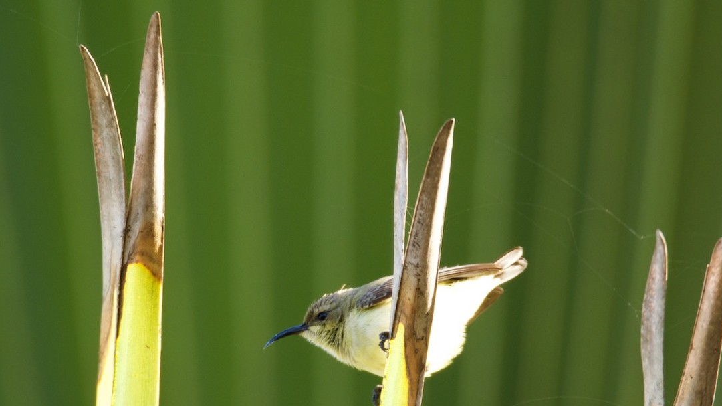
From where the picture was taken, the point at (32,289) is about 16.3 inches away.
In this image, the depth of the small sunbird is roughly 16.6 inches.
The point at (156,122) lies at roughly 9.2 inches from the camera.
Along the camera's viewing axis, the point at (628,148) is 16.3 inches out.
